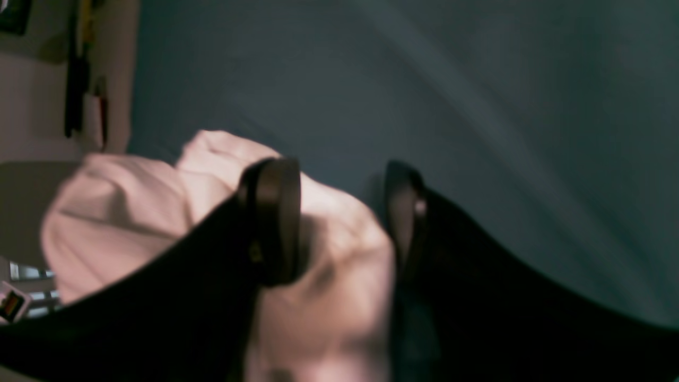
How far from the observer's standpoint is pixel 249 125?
22.0cm

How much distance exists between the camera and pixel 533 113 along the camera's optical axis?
0.097 metres

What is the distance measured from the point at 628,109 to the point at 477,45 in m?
0.052

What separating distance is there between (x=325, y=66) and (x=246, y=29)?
0.105m

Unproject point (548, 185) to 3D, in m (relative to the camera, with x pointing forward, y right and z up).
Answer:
(0.094, 0.067, 0.002)

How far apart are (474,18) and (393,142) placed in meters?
0.056

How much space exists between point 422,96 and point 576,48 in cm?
5.2

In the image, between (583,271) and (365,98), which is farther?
(365,98)

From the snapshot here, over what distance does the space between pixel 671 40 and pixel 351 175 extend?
115 millimetres

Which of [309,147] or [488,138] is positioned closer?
[488,138]

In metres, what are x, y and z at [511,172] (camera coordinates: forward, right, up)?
(0.101, 0.059, 0.006)

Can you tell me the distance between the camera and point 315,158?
0.549 ft

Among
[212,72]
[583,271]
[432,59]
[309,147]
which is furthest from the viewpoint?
[212,72]

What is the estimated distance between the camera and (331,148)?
15.9 cm

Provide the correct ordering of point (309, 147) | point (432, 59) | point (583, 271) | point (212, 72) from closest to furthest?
point (583, 271) < point (432, 59) < point (309, 147) < point (212, 72)

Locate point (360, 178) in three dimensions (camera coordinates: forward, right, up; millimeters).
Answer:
(144, 10, 6)

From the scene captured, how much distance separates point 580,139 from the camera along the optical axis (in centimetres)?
8.9

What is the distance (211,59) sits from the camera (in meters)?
0.269

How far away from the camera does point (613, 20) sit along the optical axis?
8.4 cm

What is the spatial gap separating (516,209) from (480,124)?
0.110 ft

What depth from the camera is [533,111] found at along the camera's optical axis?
9.7cm

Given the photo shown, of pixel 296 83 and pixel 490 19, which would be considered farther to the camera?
pixel 296 83

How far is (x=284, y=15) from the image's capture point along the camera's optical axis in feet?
0.634
